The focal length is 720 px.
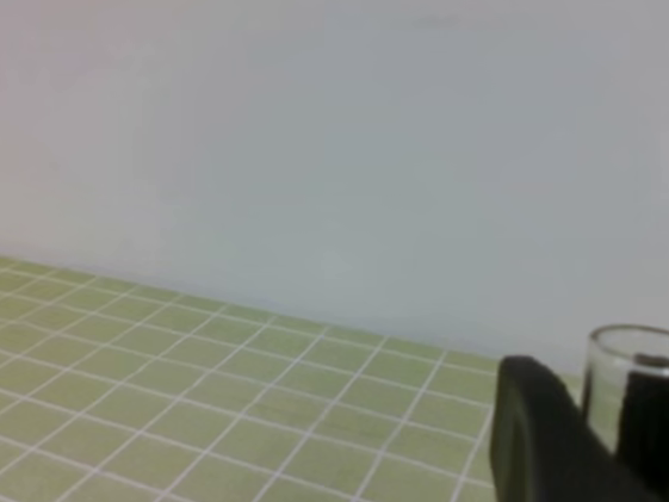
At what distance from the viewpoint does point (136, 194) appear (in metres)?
0.62

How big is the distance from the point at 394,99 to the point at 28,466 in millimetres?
328

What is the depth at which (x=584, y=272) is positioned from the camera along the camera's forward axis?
49.7 cm

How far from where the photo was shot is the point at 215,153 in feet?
1.89

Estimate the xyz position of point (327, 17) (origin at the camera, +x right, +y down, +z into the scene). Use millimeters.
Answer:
(-5, -161, 504)

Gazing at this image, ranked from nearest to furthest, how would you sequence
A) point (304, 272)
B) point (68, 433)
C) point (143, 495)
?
1. point (143, 495)
2. point (68, 433)
3. point (304, 272)

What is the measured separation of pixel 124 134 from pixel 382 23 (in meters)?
0.24

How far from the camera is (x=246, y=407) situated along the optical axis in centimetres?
46.8

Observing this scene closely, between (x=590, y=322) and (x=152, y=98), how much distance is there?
0.37 m

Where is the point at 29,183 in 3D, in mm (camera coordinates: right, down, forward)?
(-283, -63, 669)

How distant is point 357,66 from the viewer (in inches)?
19.98

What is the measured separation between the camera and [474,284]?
0.53m

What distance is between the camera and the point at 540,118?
0.47 metres

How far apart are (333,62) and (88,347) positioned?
27.6 cm

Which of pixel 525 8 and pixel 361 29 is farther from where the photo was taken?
pixel 361 29

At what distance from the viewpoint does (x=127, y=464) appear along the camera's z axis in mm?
412

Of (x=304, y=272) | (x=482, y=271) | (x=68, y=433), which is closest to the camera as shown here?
(x=68, y=433)

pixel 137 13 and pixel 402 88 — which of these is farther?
pixel 137 13

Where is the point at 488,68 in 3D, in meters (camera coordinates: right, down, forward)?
(0.099, -0.118, 0.476)

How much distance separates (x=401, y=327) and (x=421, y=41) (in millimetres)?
214

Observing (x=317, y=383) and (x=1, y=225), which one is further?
(x=1, y=225)

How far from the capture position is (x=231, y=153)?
0.57 meters

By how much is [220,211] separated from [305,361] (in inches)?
6.01
